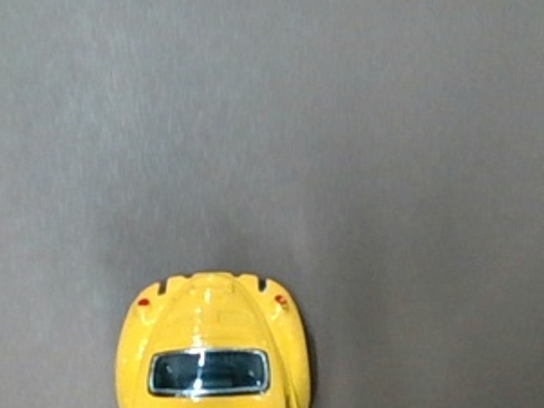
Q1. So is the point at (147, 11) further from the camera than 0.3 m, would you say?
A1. No.

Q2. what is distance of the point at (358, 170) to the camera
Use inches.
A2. Roughly 7.2 in.

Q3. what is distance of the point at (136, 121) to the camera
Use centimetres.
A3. Roughly 18.2 cm.

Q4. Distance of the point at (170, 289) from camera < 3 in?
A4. No.

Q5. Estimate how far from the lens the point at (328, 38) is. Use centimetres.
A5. Roughly 18.3 cm.

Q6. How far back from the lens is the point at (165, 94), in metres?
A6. Roughly 0.182 m.

